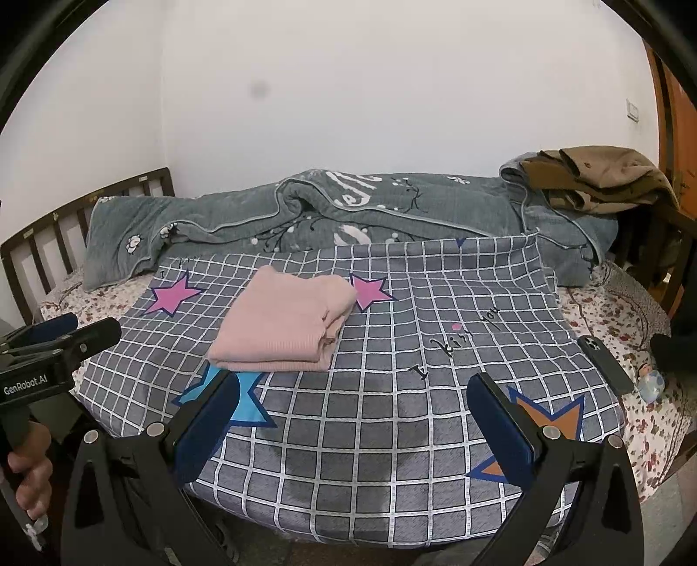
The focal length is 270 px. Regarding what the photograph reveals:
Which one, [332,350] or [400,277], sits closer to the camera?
[332,350]

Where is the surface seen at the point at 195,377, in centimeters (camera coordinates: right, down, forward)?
(-24.0, 12.1, 34.6)

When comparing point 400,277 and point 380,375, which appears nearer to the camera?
point 380,375

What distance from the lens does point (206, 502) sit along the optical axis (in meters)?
0.23

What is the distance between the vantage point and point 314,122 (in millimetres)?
861

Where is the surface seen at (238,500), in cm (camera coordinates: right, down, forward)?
(-13.5, 23.7, 22.7)

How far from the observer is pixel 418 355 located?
1.208ft

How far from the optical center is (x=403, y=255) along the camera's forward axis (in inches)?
23.94

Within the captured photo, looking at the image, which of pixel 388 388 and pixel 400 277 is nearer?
pixel 388 388

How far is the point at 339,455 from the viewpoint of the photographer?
26.2 centimetres

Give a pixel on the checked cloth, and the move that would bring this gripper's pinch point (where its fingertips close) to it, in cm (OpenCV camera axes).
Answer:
[392, 413], offset (4.5, 10.1, 16.6)

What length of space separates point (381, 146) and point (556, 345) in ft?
2.79

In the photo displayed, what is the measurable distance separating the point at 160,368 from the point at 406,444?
0.40 meters

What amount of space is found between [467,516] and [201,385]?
382 mm

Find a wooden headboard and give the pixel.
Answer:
(60,237)

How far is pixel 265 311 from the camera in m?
0.40

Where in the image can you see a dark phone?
(605,363)

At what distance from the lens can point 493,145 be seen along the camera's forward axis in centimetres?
77.4

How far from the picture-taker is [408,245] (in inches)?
23.67

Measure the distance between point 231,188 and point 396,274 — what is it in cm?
91.0
